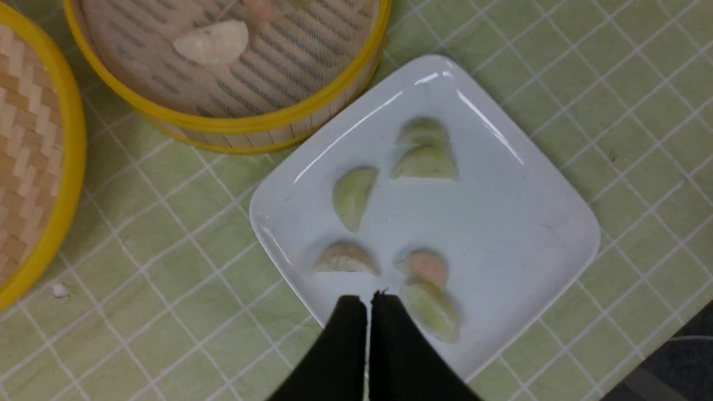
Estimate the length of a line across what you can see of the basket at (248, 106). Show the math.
Real size ≈ 20.7 cm
Opposite edges: (100, 76), (371, 76)
Apparent size = 371 − 100 = 271 px
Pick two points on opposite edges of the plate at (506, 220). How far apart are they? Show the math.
Real size ≈ 23.7 cm
Opposite edges: (327, 123), (518, 334)
Apparent size = √((518 − 327)² + (334 − 123)²) = 285 px
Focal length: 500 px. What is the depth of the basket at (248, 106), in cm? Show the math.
Distance = focal length × real size / apparent size = 500 × 20.7 / 271 = 38.2 cm
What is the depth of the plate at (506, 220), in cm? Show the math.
Distance = focal length × real size / apparent size = 500 × 23.7 / 285 = 41.6 cm
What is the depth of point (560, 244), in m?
0.435
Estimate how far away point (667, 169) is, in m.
0.459
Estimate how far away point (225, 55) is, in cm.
41.3
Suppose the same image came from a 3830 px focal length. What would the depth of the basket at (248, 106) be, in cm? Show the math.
Distance = focal length × real size / apparent size = 3830 × 20.7 / 271 = 292.5 cm
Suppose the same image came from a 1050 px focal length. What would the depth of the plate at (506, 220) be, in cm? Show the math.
Distance = focal length × real size / apparent size = 1050 × 23.7 / 285 = 87.3 cm
